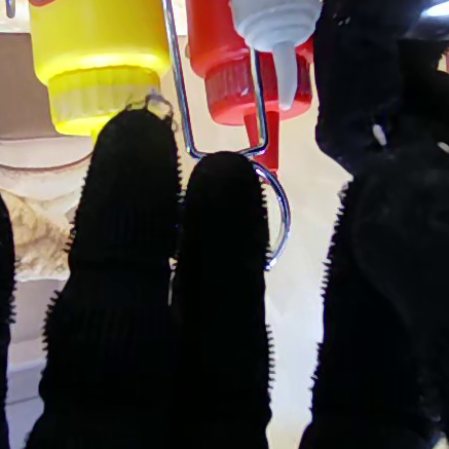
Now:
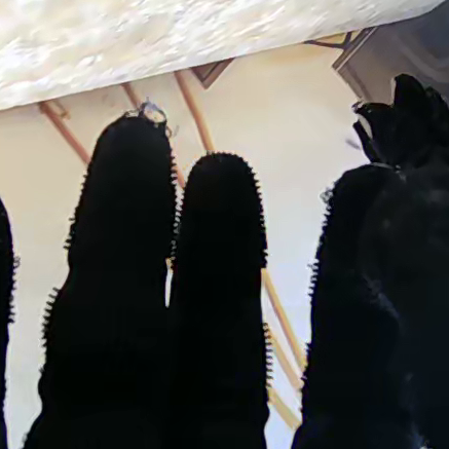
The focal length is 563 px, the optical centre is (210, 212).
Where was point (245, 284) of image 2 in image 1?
on the gripper
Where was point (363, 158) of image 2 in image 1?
out of view
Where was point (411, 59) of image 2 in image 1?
out of view
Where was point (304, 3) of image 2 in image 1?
out of view
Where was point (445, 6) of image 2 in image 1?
out of view
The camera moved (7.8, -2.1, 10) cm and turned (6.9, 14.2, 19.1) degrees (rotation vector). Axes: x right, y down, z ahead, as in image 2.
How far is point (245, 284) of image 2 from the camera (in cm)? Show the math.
Match in image 1: it moves with the camera, so can't triangulate
Depth by eye ≈ 10.5 cm
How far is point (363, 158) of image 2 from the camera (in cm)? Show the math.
Match in image 1: out of view, so can't triangulate
Depth by eye ≈ 71.9 cm
